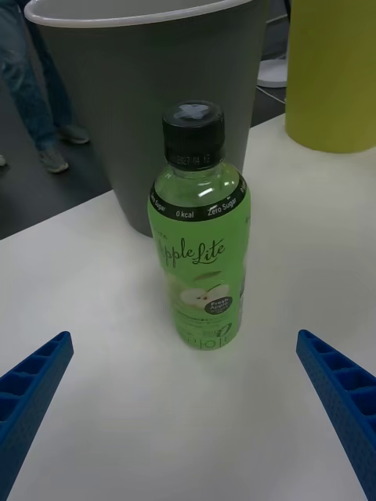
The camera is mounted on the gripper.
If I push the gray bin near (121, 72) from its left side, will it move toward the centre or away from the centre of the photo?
Toward the centre

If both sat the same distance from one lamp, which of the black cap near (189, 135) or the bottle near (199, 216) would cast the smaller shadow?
The black cap

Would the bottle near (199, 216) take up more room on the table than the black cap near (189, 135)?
Yes

